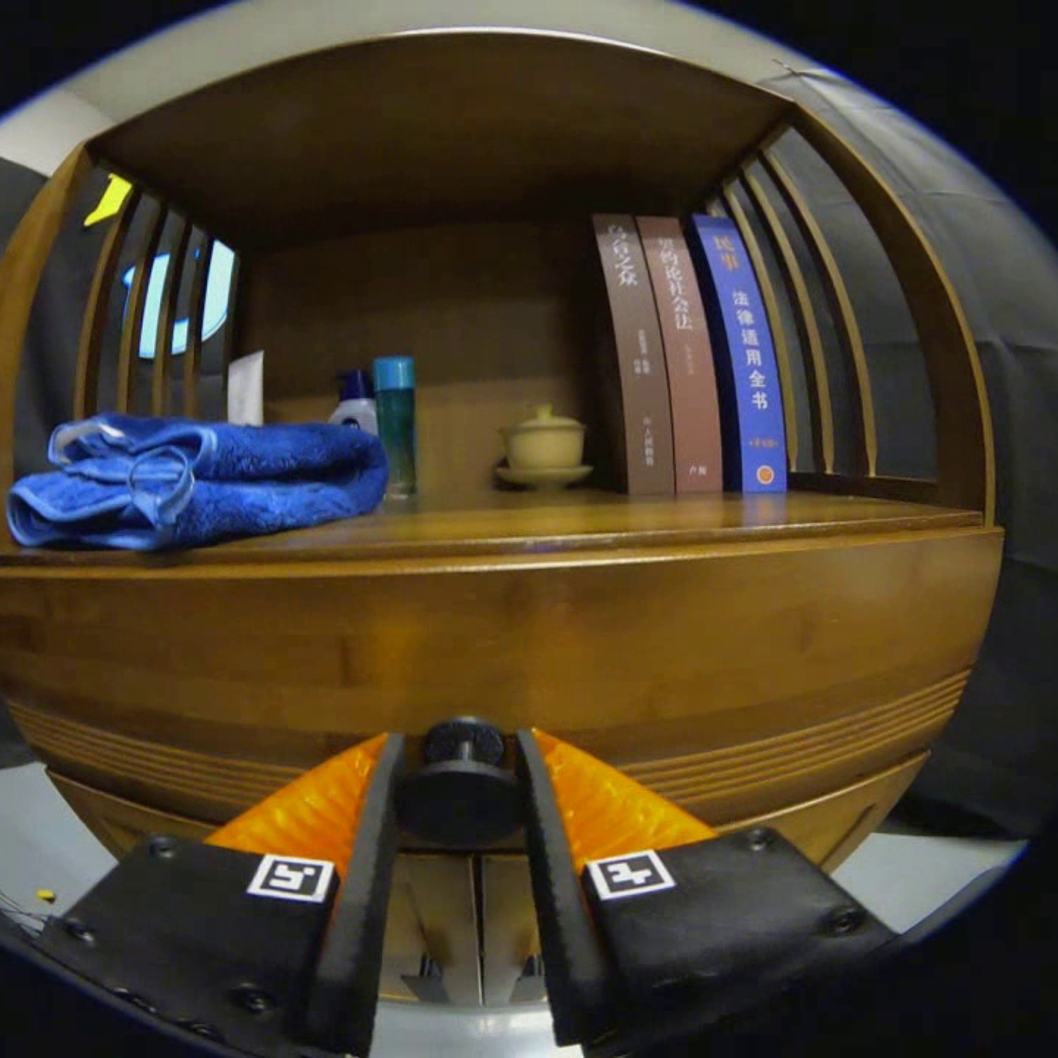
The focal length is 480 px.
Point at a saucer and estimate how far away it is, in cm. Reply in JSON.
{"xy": [541, 479], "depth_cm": 39.7}
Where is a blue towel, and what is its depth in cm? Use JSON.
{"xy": [227, 497], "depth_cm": 16.9}
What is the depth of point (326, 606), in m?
0.144
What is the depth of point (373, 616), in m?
0.144
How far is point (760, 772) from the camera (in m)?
0.145
